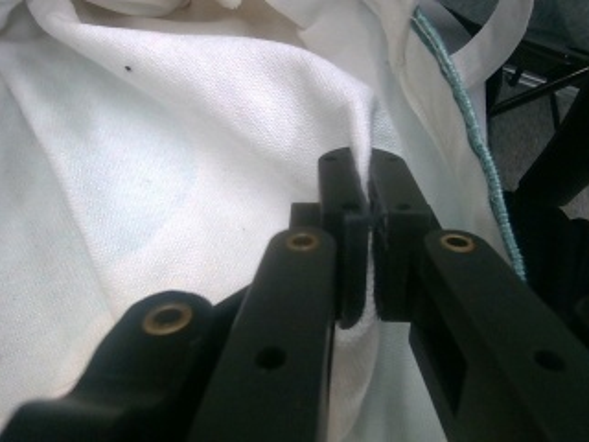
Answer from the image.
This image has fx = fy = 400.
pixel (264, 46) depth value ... 5 in
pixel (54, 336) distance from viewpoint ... 6 in
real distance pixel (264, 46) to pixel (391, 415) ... 5 in
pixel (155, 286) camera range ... 6 in
